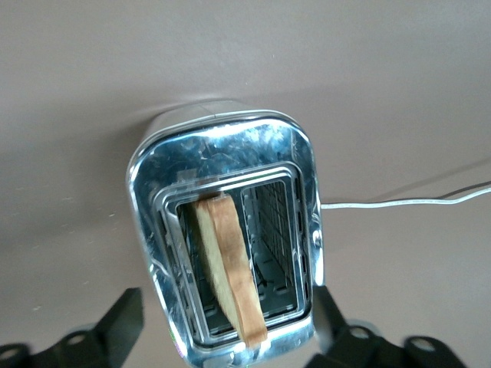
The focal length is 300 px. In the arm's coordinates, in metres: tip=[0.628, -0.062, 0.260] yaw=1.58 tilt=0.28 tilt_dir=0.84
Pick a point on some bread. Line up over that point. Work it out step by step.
Bread: pixel (224, 256)
Going straight down, the gripper lands at: (217, 252)
Error right in the image ≈ 0.005 m
Error up in the image ≈ -0.002 m
Image right, in the arm's axes = (cos(yaw), sin(yaw)) = (cos(1.58), sin(1.58)) = (-0.009, 1.000)
Image up, in the arm's axes = (-sin(yaw), cos(yaw)) = (-1.000, -0.009)
Move = error right × image right + error up × image up = 0.005 × (-0.009, 1.000) + (-0.002) × (-1.000, -0.009) = (0.002, 0.005) m
Target = tip + move = (0.628, -0.062) + (0.002, 0.005) = (0.630, -0.057) m
Distance to move = √(0.002² + 0.005²) = 0.005 m
Lined up before the move (within 0.02 m)? 0.005 < 0.02, so yes
